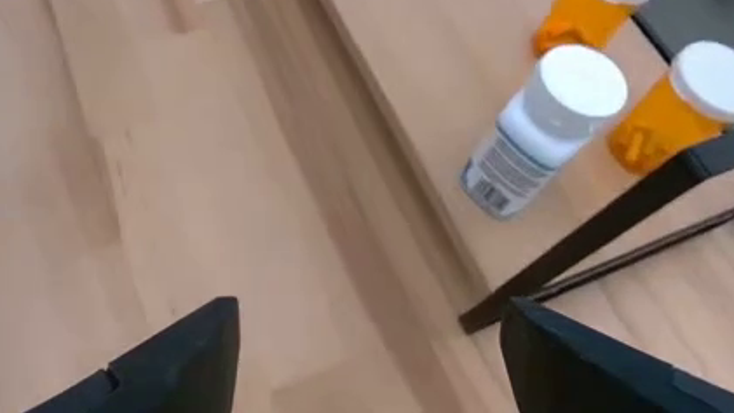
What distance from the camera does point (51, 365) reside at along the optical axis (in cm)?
26.8

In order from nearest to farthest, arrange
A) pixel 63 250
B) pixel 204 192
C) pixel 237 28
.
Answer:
pixel 63 250 → pixel 204 192 → pixel 237 28

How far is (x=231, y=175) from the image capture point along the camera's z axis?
337 mm

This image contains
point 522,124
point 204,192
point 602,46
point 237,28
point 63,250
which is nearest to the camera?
point 522,124

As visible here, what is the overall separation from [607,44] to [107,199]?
33.2 cm

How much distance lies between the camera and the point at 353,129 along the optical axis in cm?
37.1

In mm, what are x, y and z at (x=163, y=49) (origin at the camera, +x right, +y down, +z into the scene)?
(-137, -105, 371)

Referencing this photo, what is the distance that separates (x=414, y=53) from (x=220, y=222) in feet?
0.511

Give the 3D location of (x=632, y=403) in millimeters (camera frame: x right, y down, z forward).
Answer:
(32, 24, 71)

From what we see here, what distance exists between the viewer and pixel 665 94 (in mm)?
303

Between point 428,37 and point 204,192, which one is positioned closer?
point 204,192

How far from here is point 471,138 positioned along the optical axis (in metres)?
0.331

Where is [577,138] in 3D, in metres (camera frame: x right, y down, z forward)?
(0.091, -0.029, 0.254)

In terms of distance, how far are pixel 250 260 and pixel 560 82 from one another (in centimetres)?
18.2

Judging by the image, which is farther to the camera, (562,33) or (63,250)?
(562,33)

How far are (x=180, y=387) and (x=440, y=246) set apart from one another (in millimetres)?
282

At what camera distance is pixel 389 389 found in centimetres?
29.9

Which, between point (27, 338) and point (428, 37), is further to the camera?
point (428, 37)

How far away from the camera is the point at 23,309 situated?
0.277 m

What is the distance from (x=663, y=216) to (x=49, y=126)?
0.362 metres

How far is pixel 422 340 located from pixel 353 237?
71 millimetres

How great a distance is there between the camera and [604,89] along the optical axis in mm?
248

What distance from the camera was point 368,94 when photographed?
387 mm
